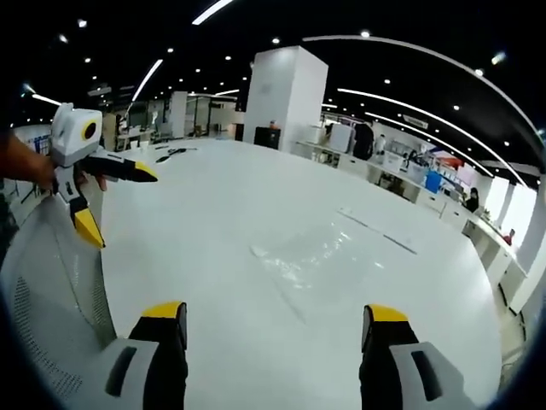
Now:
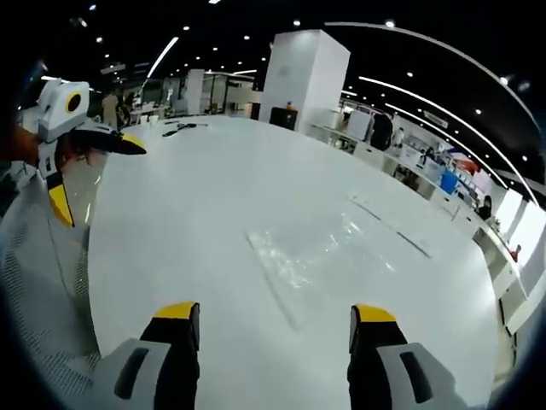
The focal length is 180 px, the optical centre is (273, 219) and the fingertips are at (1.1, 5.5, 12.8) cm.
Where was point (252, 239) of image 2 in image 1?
[255, 251]
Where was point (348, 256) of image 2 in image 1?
[342, 260]
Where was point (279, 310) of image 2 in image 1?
[289, 308]
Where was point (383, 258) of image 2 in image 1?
[375, 259]
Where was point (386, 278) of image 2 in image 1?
[379, 276]
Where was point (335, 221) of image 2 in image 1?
[327, 230]
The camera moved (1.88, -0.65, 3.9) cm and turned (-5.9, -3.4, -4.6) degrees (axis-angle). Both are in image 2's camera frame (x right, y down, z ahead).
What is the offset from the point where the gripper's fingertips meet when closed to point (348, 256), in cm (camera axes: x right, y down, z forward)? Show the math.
In image 1: (342, 260)
Lens distortion: small
With the camera's turn undone = (342, 260) rotated by (5.9, 3.4, 4.6) degrees = (350, 247)
Shift in y = 247 - 256 = -9 px, too small to triangulate
Depth by eye ≈ 27.8 cm
Right of the camera ≈ 12.5 cm
Down from the camera ≈ 6.2 cm
From the fingertips = (right, down, depth) - fingertips = (12.5, 6.2, 27.8) - (1.1, 5.5, 12.8) = (11.4, 0.7, 15.0) cm
Between the fingers? no
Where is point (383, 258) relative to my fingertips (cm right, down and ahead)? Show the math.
In image 1: (375, 259)
Lens distortion: too large to triangulate
Depth by eye ≈ 28.9 cm
Right of the camera ≈ 20.7 cm
Down from the camera ≈ 7.4 cm
From the fingertips = (right, down, depth) - fingertips = (20.7, 7.4, 28.9) - (1.1, 5.5, 12.8) = (19.6, 1.9, 16.1) cm
Between the fingers? no
